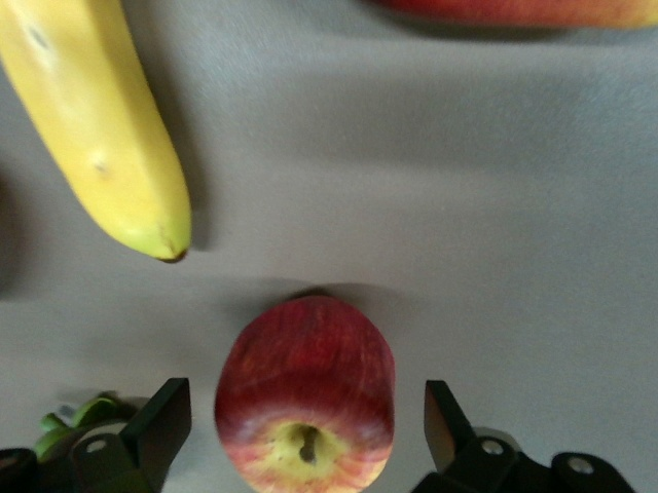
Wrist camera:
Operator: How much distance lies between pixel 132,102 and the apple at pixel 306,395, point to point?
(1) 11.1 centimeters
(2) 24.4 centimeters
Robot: 1
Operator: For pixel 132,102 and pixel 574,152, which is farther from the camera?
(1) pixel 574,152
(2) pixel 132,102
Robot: 1
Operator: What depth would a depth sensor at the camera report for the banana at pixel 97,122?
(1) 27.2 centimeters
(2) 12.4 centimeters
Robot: 2
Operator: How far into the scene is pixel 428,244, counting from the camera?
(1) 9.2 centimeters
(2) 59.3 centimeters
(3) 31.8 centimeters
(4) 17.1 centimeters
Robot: 4
